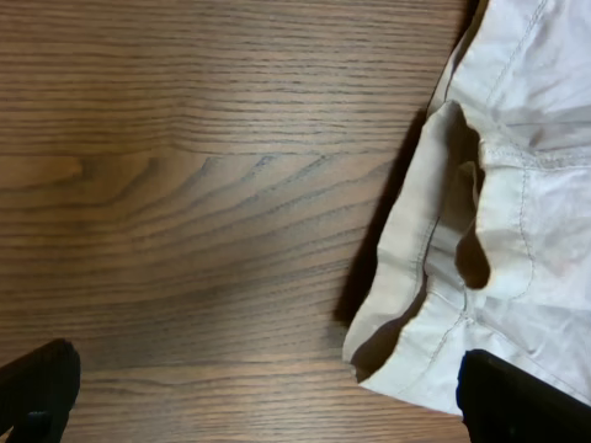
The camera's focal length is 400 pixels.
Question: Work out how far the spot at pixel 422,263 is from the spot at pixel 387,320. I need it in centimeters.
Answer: 4.1 centimeters

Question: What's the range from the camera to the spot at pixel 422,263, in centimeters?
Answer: 24.4 centimeters

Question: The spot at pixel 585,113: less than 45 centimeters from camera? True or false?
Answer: true

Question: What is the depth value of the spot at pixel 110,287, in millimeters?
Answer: 217 millimeters

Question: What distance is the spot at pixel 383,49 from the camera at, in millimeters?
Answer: 229 millimeters

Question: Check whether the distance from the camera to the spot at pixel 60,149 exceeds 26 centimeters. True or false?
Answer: false

